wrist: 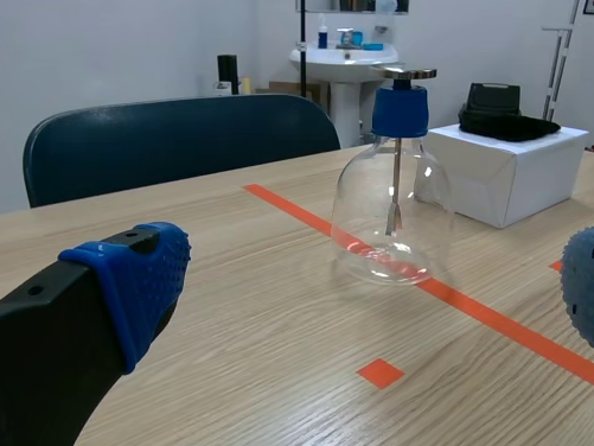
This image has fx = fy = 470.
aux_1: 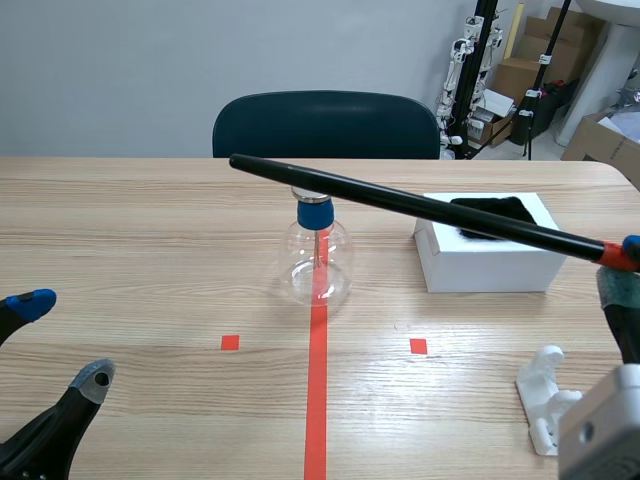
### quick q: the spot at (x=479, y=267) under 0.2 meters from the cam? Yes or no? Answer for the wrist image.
No

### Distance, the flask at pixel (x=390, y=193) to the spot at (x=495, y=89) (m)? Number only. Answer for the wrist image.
2.31

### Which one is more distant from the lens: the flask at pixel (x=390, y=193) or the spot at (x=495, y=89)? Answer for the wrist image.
spot at (x=495, y=89)

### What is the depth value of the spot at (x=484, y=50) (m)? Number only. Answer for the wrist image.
2.48

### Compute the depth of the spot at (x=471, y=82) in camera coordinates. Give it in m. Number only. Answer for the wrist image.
2.54

